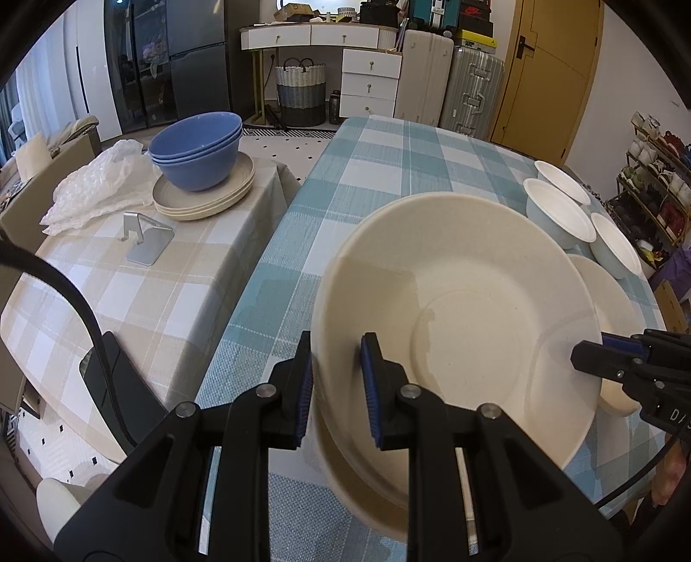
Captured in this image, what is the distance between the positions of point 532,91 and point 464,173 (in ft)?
7.058

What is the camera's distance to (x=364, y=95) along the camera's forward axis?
1.368 meters

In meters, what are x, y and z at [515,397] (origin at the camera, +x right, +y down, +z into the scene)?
(0.115, 0.083, 0.131)

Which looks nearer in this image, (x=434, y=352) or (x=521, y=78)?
(x=434, y=352)

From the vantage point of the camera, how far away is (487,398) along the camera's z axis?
5.21 inches

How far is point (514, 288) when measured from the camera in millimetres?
166

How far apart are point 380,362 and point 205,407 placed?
0.393ft

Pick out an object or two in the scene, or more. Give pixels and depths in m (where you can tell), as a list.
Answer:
- metal stand (146, 242)
- beige table (130, 302): 0.274 m
- blue-checked table (388, 151): 0.389 m
- black cable (86, 311)
- wide cream plate (458, 311): 0.163 m

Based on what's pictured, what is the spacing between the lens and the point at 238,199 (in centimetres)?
39.5

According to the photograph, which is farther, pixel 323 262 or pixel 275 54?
pixel 275 54

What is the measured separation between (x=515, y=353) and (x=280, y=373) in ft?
0.508

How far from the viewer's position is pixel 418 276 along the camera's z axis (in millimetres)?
169

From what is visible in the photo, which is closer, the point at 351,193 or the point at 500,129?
the point at 351,193

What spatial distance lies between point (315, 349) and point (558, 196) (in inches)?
16.75

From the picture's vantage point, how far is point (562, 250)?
14.0cm

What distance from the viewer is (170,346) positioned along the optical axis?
0.243m

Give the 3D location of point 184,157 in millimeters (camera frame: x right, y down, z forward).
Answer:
(-224, -163, 313)

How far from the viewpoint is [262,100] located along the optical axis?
1469 mm
